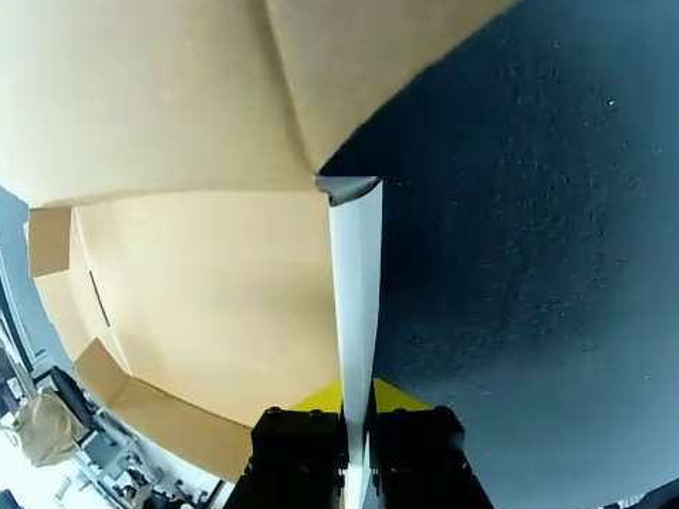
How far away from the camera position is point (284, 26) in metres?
0.077

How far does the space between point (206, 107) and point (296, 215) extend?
0.053 m

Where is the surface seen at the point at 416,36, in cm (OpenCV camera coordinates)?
(2.5, -7.4, 7.9)

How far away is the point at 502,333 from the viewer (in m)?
0.101

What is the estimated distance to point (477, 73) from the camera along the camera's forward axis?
3.08 inches

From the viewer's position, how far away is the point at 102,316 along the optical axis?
157 mm

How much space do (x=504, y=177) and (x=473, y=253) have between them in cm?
2.9

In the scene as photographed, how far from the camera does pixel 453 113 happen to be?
85 mm

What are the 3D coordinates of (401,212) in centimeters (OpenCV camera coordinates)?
(2.1, -1.4, 9.9)

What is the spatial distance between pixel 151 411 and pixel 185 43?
0.204m

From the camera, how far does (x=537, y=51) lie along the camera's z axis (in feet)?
0.225

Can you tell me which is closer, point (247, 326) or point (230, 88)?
point (230, 88)

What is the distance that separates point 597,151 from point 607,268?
0.045 m

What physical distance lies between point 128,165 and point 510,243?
0.157m

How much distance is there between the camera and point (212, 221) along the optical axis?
0.107m

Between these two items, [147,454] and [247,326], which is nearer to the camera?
[247,326]

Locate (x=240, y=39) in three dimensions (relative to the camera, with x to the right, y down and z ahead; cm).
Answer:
(-3.5, -7.5, 8.0)

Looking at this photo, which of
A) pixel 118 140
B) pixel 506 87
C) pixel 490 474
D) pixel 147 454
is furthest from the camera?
pixel 147 454

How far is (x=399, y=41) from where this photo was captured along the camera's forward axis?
0.078 m

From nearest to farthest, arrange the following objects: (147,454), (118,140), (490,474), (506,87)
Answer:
(506,87), (118,140), (490,474), (147,454)

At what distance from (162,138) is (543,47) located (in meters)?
0.146

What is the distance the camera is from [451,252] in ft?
0.322

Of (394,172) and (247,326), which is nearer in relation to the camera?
(394,172)
